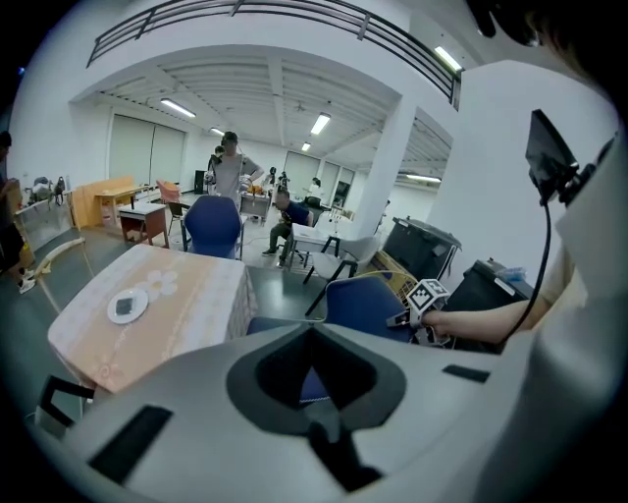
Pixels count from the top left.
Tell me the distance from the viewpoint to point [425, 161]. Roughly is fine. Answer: roughly 2.7 meters
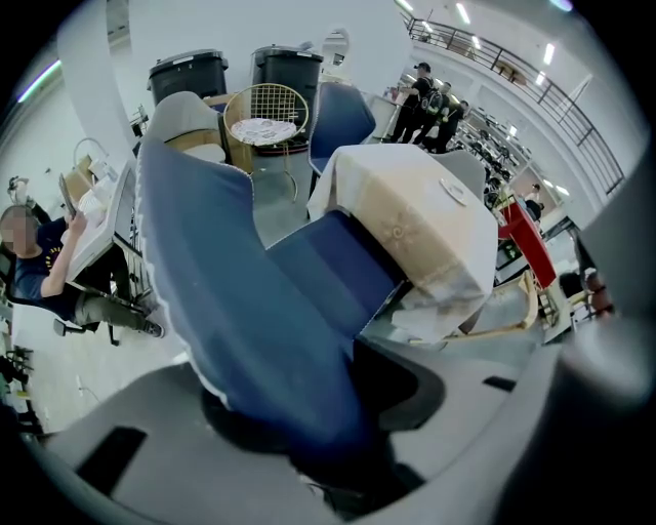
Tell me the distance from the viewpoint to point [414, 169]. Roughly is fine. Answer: roughly 0.5 meters
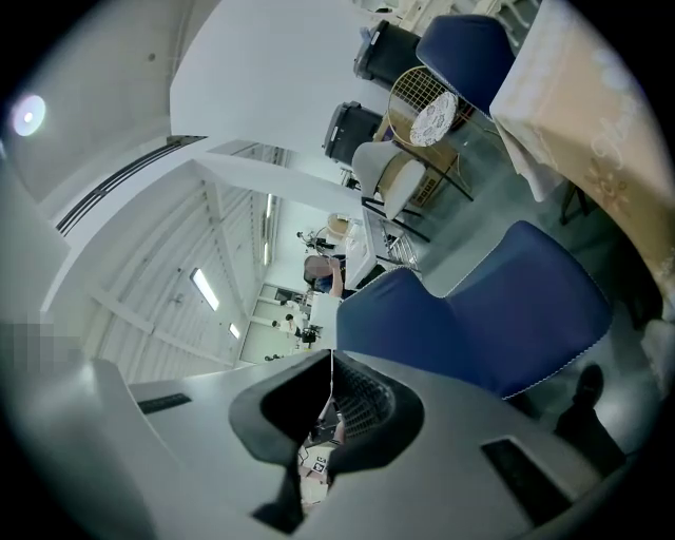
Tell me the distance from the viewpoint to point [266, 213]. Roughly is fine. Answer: roughly 4.1 meters
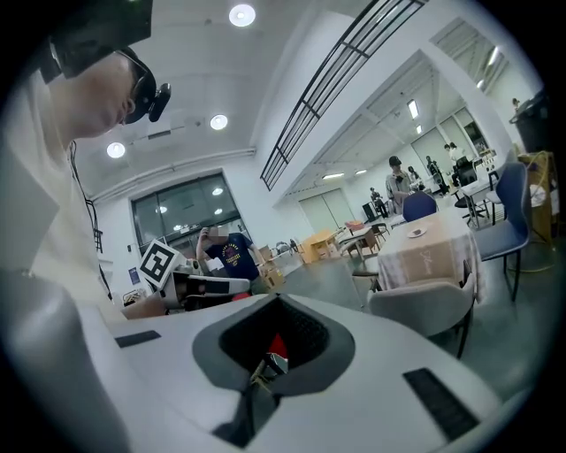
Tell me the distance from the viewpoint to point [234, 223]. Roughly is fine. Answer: roughly 4.4 meters
